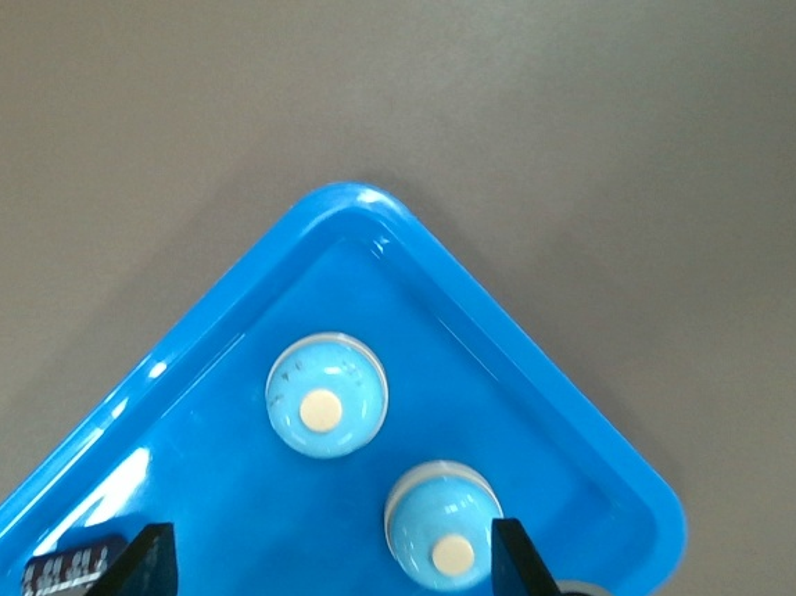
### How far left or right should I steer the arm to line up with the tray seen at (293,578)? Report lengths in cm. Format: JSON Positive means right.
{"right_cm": -3.1}

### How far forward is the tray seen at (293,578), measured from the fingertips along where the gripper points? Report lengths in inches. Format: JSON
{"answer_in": 5.2}

